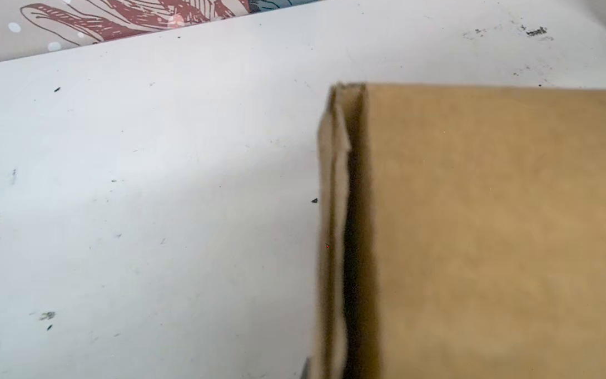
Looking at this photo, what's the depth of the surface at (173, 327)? 0.206 meters.
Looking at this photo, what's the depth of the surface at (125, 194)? 0.260 meters.
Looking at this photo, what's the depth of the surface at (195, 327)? 0.205 meters.
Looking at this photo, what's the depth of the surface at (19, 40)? 0.389 meters.
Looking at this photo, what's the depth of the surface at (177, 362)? 0.196 meters.
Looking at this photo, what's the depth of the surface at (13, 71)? 0.347 meters.
